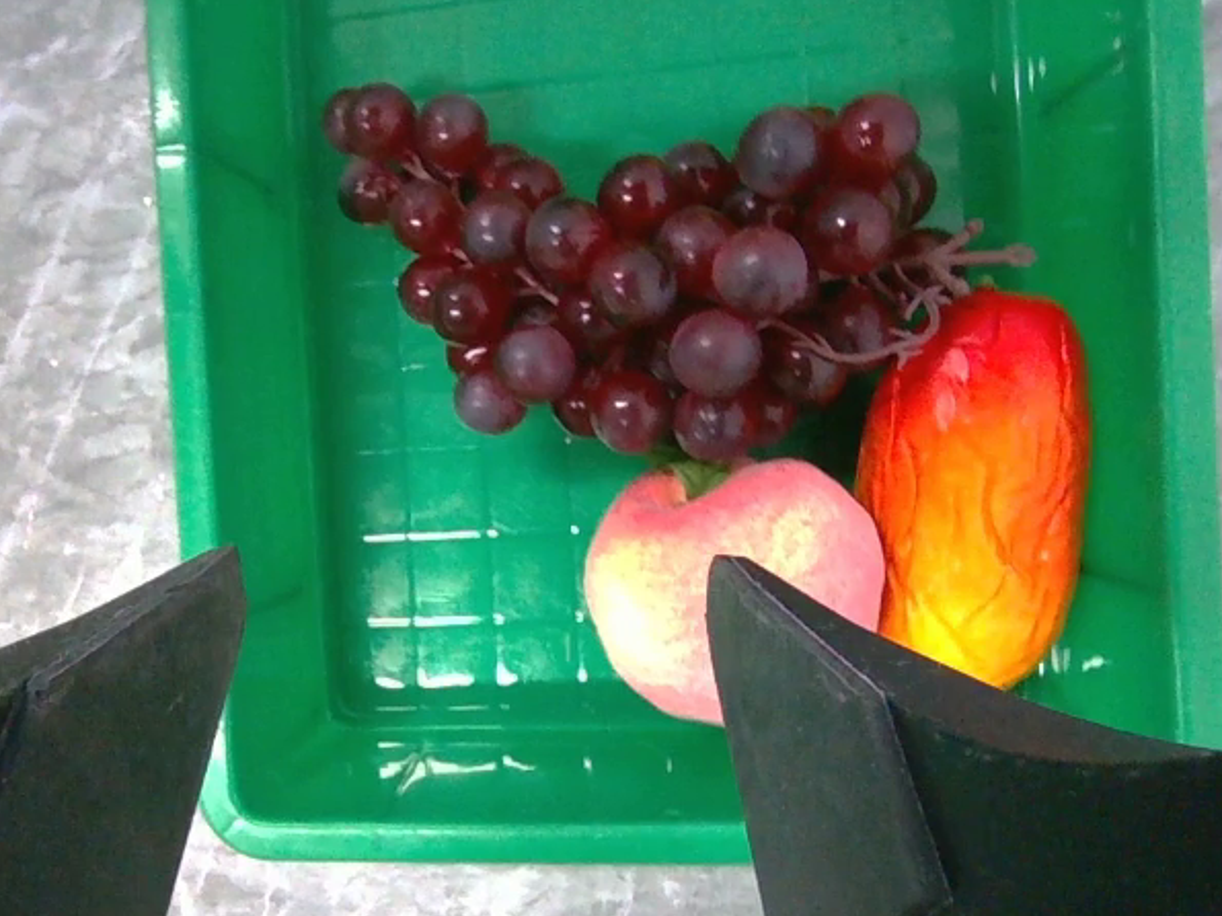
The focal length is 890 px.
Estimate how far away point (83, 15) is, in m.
0.30
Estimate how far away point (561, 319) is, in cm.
22.5
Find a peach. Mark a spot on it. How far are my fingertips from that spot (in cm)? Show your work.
Where the fingertips would meet: at (474, 572), depth ≈ 14.9 cm
Peach: at (779, 516), depth ≈ 20.6 cm
Forward = object depth − fingertip depth = 20.6 − 14.9 = 5.7 cm
Right of the fingertips ≈ 6.8 cm
Down from the fingertips ≈ -0.6 cm
Straight-line distance = √(forward² + right² + down²) = √(5.7² + 6.8² + (-0.6)²) = 8.9 cm
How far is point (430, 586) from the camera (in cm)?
28.4
